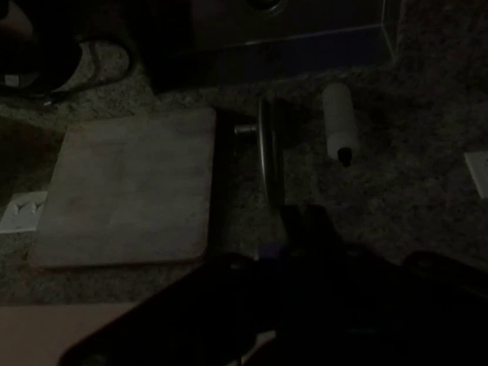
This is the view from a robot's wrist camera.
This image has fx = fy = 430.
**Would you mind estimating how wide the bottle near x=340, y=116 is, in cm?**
About 6.2 cm.

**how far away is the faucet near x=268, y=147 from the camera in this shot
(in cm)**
About 66.9 cm.

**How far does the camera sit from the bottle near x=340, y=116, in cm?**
About 86.6 cm.

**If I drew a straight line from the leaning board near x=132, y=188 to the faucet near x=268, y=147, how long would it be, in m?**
About 0.377 m.

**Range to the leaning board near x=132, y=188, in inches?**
About 36.4 in.

